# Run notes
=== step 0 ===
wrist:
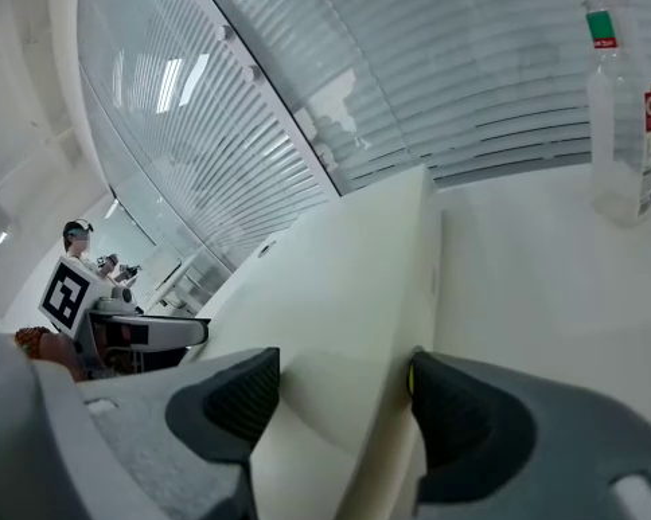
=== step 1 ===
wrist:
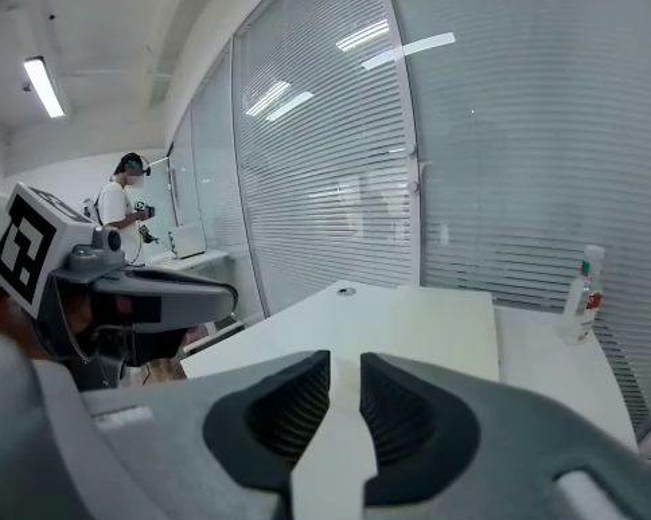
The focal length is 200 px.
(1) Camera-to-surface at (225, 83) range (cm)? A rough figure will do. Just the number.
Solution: 114
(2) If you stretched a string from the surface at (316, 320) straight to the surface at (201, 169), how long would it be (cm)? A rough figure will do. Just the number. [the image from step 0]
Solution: 78
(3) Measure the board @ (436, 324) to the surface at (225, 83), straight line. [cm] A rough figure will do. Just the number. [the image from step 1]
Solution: 190
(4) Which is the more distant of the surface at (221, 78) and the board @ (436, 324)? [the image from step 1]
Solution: surface at (221, 78)
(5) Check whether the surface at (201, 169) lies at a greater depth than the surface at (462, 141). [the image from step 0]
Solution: Yes.
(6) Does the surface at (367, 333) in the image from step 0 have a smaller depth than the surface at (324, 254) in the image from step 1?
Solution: Yes.
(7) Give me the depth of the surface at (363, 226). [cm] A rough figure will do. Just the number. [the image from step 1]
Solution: 72
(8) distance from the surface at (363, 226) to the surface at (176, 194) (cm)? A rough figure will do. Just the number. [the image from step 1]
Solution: 363
